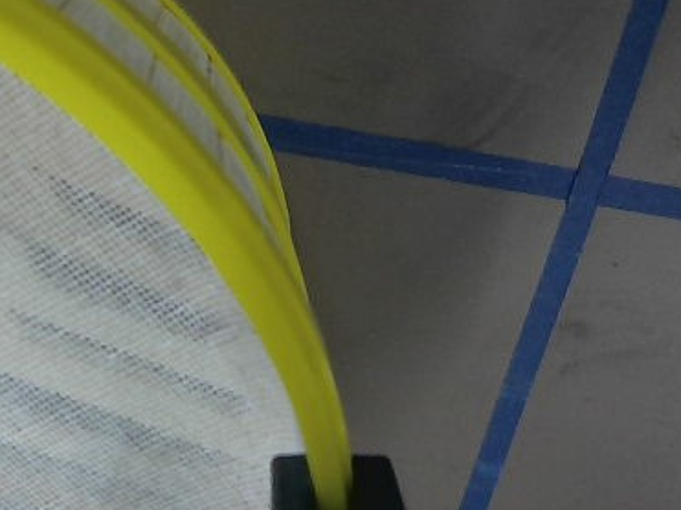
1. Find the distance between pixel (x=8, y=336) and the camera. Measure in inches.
~6.4 inches
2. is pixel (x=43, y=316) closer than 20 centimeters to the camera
Yes
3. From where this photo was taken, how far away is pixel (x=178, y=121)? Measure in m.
~0.120 meters
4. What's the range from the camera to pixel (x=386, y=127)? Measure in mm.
~247 millimeters
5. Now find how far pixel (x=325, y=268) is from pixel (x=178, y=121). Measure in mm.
~146 millimeters
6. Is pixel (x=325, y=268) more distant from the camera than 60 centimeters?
No
